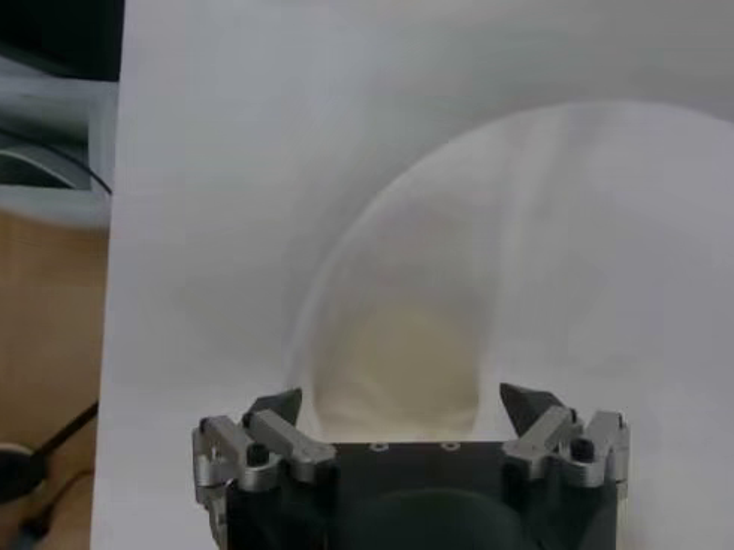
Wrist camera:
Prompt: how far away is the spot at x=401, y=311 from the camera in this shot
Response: Looks like 0.244 meters.

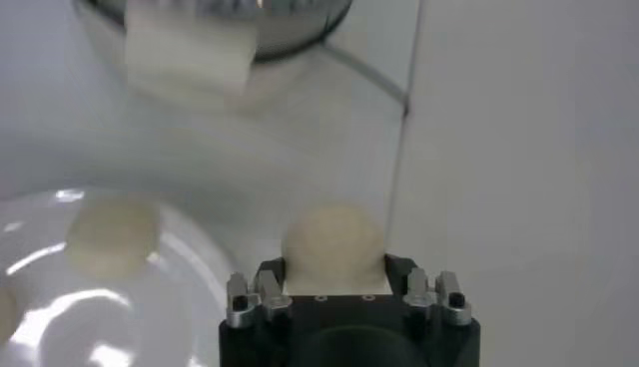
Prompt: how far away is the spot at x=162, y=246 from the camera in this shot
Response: Looks like 0.364 meters.

